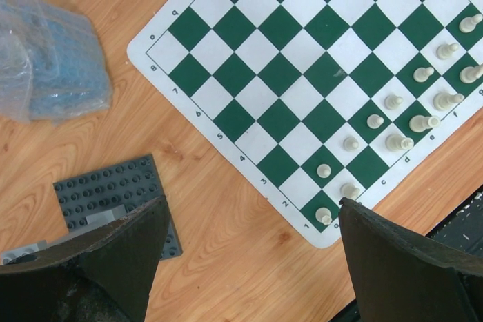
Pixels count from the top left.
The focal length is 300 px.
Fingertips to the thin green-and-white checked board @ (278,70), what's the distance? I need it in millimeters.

~233mm.

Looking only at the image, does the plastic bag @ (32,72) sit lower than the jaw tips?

No.

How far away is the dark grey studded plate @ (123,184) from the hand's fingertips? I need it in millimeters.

~259mm.

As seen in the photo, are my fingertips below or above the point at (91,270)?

Above.

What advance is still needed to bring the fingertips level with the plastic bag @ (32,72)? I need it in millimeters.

~149mm.

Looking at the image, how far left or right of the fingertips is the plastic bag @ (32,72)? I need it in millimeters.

Left by 197mm.

